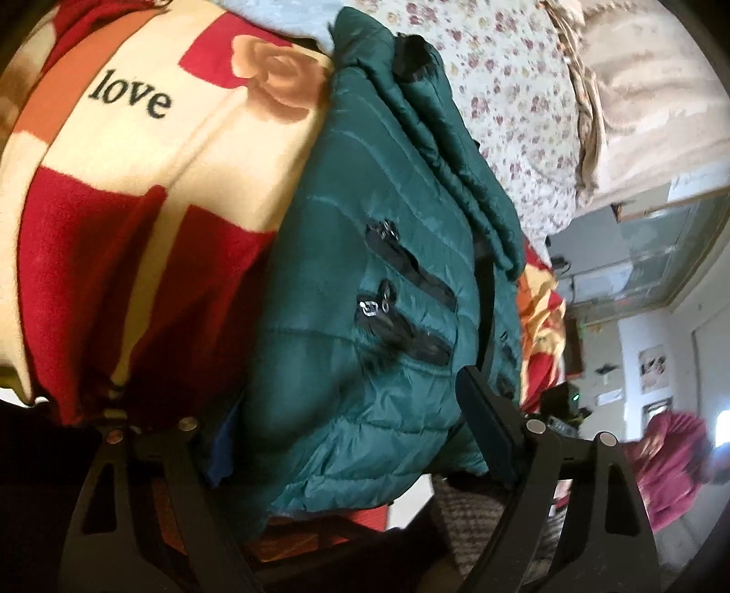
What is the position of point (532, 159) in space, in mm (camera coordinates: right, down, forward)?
(526, -428, 666)

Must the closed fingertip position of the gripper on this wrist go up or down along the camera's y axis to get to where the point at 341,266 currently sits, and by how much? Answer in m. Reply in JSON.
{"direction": "up", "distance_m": 0.049}

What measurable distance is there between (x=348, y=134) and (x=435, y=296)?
0.121 meters

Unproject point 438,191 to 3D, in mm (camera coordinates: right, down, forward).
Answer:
(70, -96, 233)

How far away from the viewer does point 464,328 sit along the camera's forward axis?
22.2cm

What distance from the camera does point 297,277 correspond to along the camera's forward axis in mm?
102

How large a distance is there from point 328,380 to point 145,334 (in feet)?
0.258

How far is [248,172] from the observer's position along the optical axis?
0.418 feet

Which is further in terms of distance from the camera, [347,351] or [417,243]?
[417,243]

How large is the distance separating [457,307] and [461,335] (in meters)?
0.023

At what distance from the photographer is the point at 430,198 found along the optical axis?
21.5cm

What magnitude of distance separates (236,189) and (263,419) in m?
0.105

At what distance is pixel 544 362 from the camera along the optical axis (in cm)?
57.2

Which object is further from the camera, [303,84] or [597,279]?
[597,279]

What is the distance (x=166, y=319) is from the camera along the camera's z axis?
0.095 meters

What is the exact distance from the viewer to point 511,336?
0.358 metres

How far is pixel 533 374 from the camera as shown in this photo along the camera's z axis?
1.815 ft

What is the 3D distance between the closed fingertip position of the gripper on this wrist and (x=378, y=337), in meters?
0.019

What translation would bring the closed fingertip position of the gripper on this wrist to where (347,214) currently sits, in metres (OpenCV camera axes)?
(-0.006, -0.076, 0.001)

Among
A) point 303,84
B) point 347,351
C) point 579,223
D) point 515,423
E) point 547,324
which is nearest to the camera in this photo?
point 515,423

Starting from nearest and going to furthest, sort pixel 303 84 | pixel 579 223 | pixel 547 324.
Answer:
pixel 303 84 → pixel 547 324 → pixel 579 223

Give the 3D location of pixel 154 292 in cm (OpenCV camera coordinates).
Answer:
(-8.4, -0.3, 9.2)

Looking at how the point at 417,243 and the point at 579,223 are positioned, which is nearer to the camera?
the point at 417,243

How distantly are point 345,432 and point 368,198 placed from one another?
0.122m

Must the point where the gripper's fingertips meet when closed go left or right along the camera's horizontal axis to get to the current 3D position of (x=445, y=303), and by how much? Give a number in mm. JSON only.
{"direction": "right", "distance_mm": 62}

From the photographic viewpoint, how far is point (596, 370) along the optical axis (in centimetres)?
343.0

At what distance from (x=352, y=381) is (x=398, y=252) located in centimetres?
8.5
